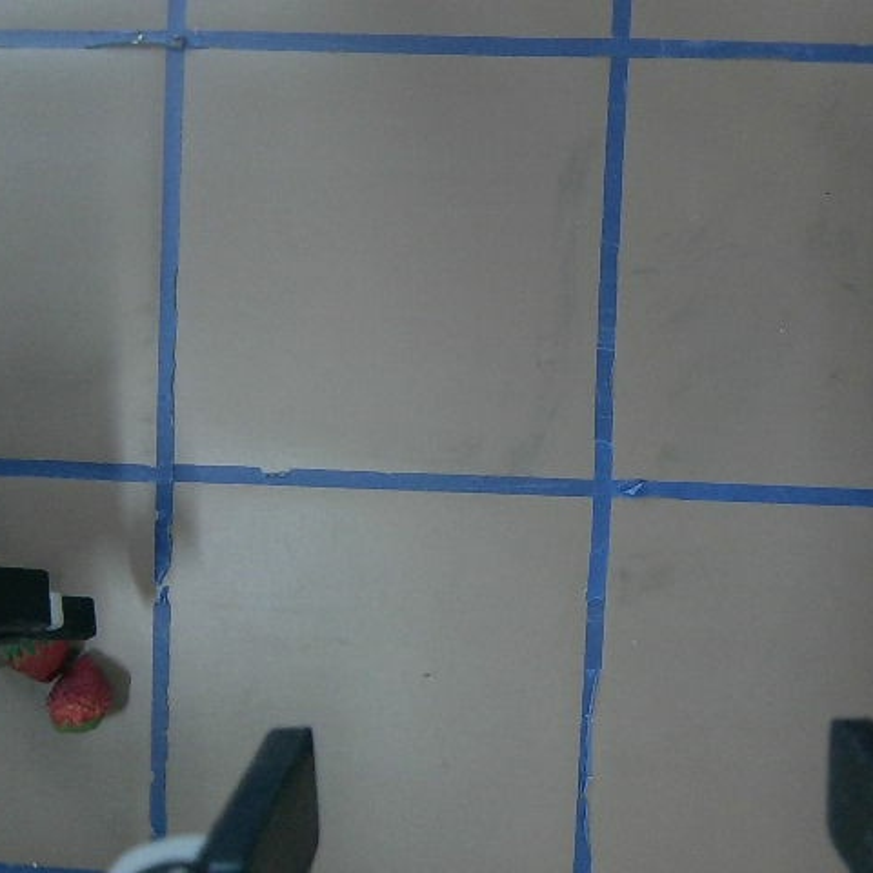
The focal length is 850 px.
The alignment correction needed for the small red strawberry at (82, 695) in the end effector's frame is 25 cm to the left and 11 cm down.
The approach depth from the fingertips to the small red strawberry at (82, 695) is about 29 cm.
